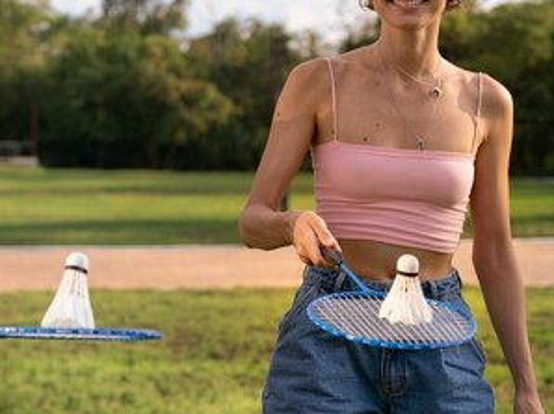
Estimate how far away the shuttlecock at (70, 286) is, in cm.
265.0
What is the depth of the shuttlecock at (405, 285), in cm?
275.4
